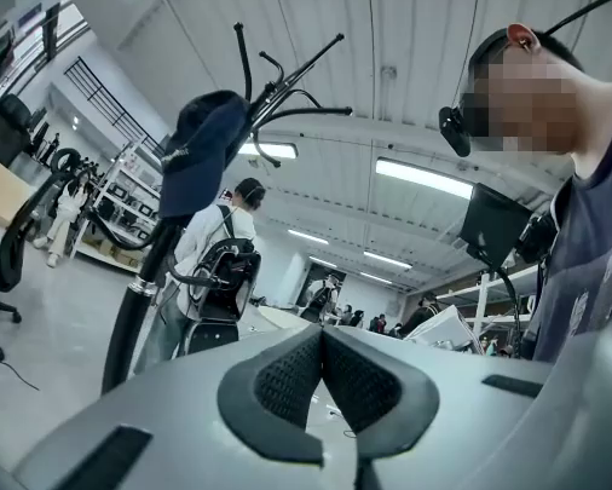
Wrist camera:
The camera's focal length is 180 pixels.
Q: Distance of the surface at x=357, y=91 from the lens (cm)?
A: 139.4 cm
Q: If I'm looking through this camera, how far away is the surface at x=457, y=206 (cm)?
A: 213.2 cm
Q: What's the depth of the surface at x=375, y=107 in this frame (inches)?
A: 57.9 in
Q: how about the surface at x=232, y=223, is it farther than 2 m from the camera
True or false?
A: false
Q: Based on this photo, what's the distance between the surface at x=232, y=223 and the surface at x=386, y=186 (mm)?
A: 2333 mm
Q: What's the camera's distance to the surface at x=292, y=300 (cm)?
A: 522.0 cm
